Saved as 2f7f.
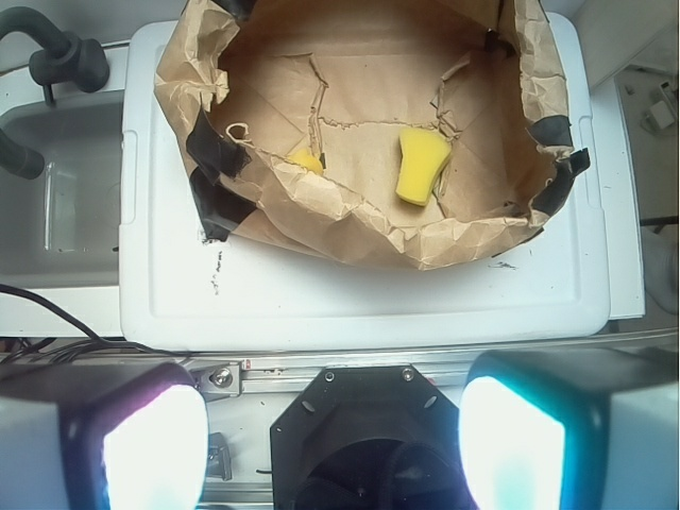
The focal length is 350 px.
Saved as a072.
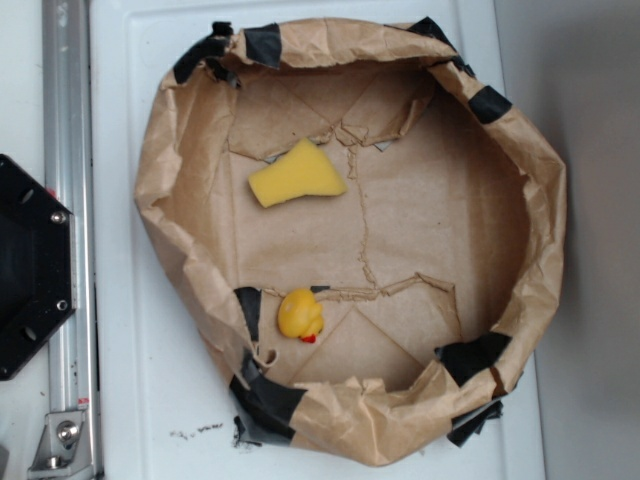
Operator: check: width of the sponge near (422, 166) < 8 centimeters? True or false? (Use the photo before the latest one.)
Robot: True.
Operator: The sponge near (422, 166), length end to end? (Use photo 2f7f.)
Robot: ~5.9 centimeters.
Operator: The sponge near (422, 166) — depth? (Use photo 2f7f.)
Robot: ~26.9 centimeters.
